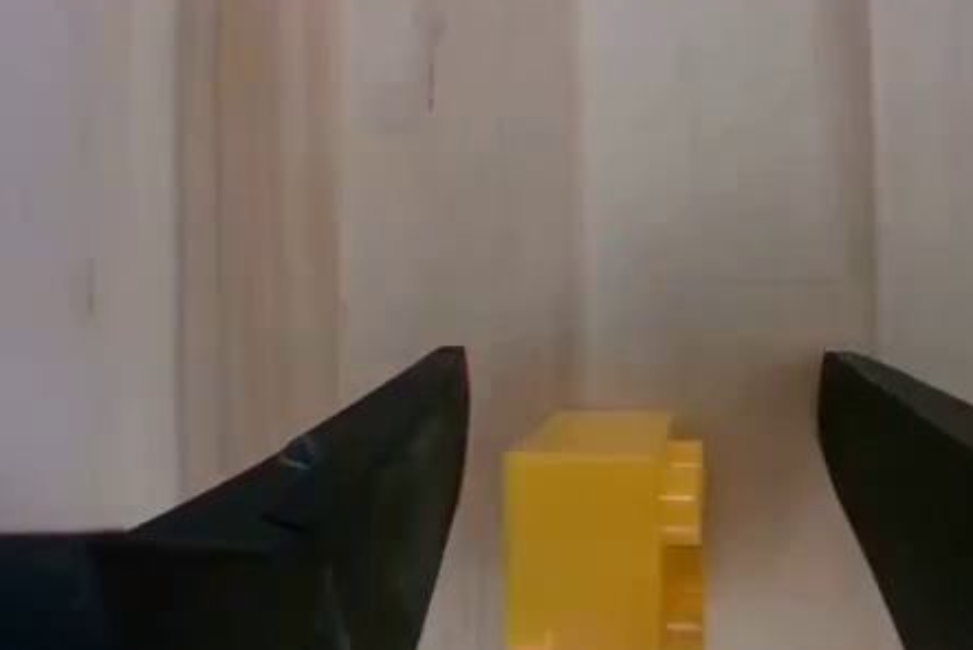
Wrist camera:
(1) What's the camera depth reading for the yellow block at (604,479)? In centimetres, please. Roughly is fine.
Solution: 8 cm
